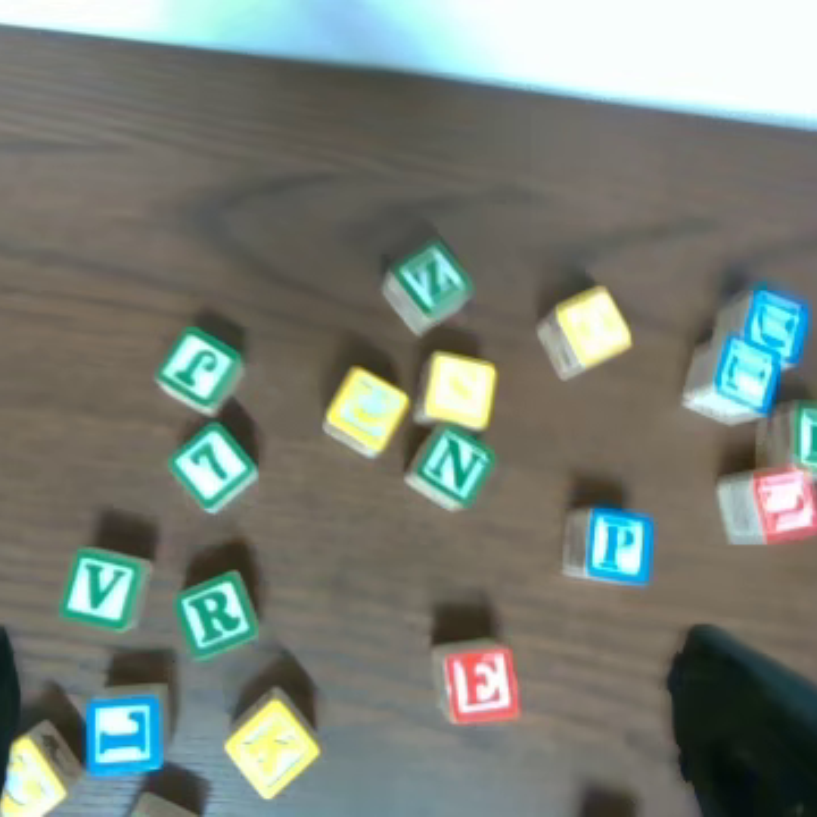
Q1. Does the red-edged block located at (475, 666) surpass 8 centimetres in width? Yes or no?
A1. No

